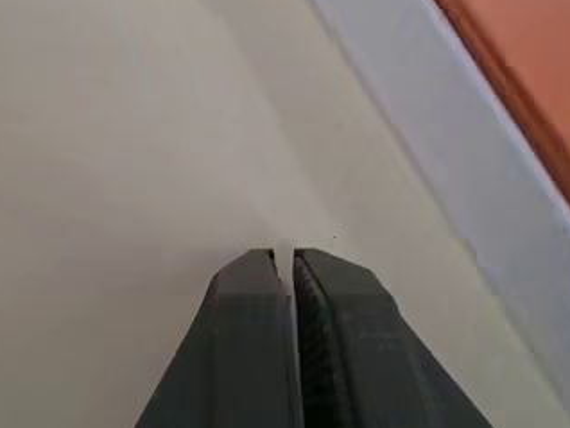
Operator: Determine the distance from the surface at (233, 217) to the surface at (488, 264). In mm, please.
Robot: 43
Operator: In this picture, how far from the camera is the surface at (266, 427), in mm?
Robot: 62
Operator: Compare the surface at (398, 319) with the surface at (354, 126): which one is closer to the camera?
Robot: surface at (398, 319)
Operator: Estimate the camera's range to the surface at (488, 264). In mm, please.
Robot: 117
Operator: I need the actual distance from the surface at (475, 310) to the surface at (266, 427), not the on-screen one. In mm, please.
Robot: 63
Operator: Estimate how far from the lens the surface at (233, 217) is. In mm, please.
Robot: 103
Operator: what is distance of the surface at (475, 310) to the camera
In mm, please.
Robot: 116
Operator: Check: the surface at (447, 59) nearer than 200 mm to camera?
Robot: yes
